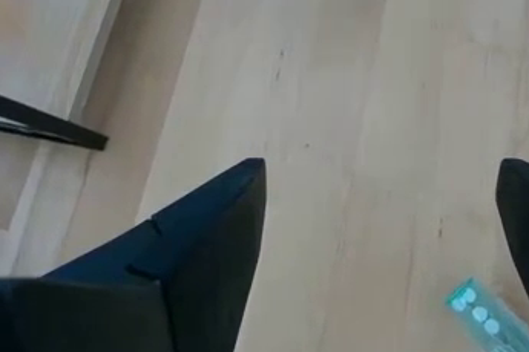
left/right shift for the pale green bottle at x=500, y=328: 81mm right.
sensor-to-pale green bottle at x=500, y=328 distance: 274mm.
